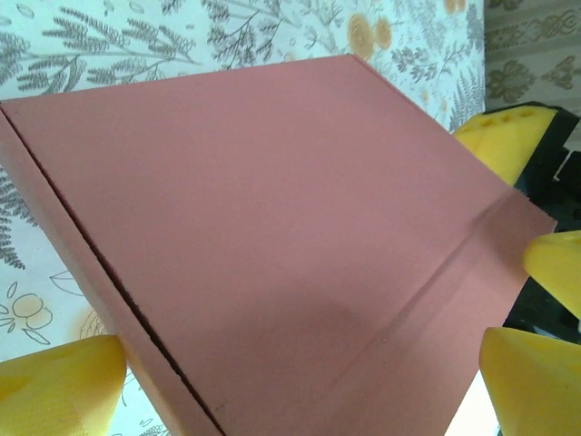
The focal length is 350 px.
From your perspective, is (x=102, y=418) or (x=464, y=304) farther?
(x=464, y=304)

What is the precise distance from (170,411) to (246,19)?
0.725ft

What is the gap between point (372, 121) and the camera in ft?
0.600

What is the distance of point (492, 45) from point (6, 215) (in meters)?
0.689

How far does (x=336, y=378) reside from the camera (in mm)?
92

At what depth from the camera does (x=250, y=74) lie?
0.167m

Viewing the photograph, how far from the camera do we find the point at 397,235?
135 millimetres

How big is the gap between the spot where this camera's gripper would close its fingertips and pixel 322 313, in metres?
0.013

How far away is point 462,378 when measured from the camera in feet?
0.352

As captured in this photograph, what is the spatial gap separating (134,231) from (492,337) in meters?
0.098

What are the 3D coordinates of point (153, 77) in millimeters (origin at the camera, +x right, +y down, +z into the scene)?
(-72, -73, 182)

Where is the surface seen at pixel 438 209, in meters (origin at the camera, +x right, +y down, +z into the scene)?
(0.064, -0.004, 0.155)

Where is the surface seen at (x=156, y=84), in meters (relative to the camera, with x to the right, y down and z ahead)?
(-0.054, -0.053, 0.139)

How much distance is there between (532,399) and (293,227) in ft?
0.249

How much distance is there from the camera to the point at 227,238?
0.106 metres

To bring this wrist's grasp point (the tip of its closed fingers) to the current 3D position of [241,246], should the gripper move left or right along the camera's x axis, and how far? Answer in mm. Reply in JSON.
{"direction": "left", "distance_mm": 17}

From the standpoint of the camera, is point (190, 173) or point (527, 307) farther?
point (527, 307)

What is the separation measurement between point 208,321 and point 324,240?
49 mm

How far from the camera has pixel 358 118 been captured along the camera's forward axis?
17.9 cm

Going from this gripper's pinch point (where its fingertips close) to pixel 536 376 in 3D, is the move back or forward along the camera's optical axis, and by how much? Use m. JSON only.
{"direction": "back", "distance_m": 0.021}

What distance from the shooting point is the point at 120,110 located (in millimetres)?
123

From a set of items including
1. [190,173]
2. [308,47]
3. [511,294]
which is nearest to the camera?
[190,173]

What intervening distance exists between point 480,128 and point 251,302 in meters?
0.184

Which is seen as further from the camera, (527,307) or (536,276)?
(527,307)

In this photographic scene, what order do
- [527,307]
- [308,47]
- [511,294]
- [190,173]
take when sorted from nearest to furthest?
[190,173] < [511,294] < [308,47] < [527,307]

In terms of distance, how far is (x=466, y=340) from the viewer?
0.117 metres

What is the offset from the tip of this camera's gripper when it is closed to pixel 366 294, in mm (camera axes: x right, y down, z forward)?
(21, -10, 19)
